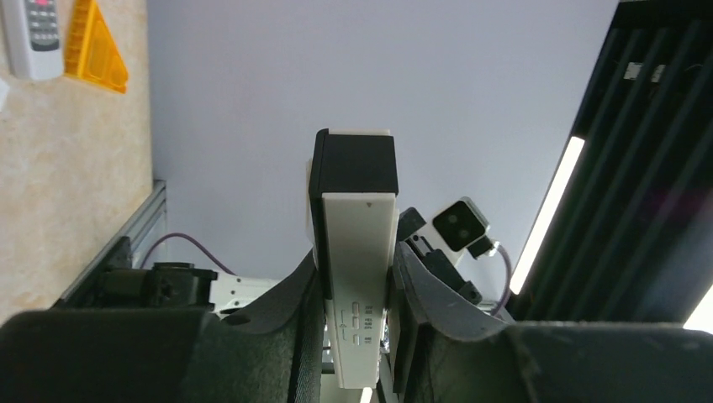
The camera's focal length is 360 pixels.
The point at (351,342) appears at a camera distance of 5.8 inches.
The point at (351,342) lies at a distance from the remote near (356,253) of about 2.2 inches.
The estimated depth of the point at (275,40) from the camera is 27.8 inches.
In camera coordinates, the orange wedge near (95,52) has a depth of 17.4 inches.
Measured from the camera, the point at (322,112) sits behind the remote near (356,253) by 26.4 inches.
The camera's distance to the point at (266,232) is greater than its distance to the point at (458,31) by 4.7 inches.
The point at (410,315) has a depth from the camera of 3.4 inches.
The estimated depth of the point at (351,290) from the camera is 4.8 inches.
